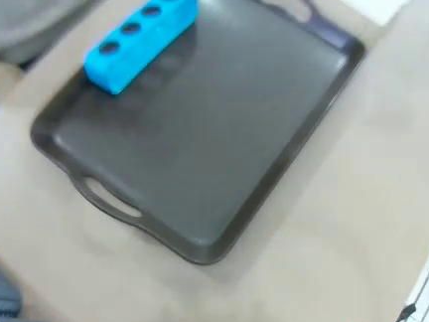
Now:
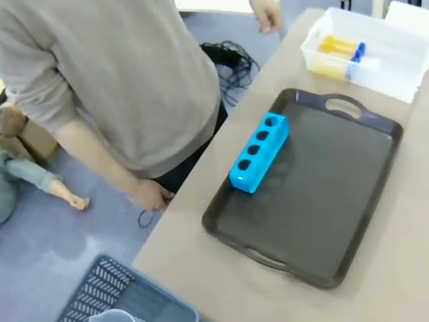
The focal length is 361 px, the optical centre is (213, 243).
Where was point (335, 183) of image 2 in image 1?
[246, 100]
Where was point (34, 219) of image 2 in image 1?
out of view
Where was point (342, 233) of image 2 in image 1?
[240, 177]
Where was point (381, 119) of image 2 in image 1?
[338, 32]
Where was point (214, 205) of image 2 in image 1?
[56, 103]
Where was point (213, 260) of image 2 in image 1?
[38, 190]
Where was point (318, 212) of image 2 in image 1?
[210, 138]
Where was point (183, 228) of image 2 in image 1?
[11, 136]
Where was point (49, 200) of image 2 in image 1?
out of view
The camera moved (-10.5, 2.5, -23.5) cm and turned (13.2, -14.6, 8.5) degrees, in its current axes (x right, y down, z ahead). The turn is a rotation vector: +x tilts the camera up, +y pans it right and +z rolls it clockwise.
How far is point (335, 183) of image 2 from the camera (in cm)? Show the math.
In image 1: (246, 100)
Lens distortion: too large to triangulate
Depth by eye ≈ 67.1 cm
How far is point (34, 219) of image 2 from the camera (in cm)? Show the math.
In image 1: out of view, so can't triangulate
Depth by eye ≈ 212.0 cm
